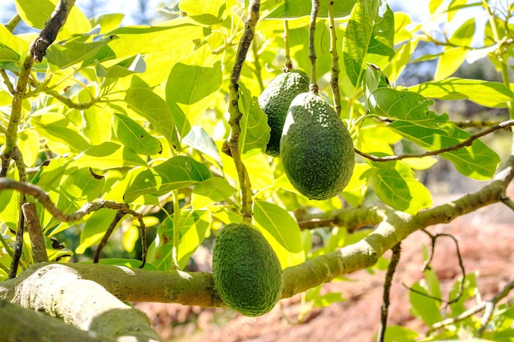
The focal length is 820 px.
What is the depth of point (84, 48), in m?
0.687
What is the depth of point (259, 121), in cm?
73.5
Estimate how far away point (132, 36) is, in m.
0.715
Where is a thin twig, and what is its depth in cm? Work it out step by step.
Position in the image: (459, 258)
Endpoints: (436, 234), (460, 298)
Apparent size = √((460 - 436)² + (298 - 234)²) = 68 px
True size ≈ 9.0 cm
Depth = focal length × true size / apparent size = 820 × 9.0 / 68 = 108.5 cm
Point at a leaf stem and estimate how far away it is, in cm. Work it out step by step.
Position in the image: (176, 228)
Endpoints: (176, 189), (176, 268)
Apparent size = 268 - 189 = 79 px
True size ≈ 7.8 cm
Depth = focal length × true size / apparent size = 820 × 7.8 / 79 = 81.0 cm
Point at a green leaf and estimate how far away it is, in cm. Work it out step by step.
Position in the image: (461, 157)
Endpoints: (393, 122), (496, 168)
Apparent size = √((496 - 393)² + (168 - 122)²) = 113 px
True size ≈ 11.7 cm
Depth = focal length × true size / apparent size = 820 × 11.7 / 113 = 84.9 cm
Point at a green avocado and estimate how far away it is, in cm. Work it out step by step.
Position in the image: (316, 148)
Endpoints: (305, 93), (326, 198)
Apparent size = √((326 - 305)² + (198 - 93)²) = 107 px
True size ≈ 9.3 cm
Depth = focal length × true size / apparent size = 820 × 9.3 / 107 = 71.3 cm
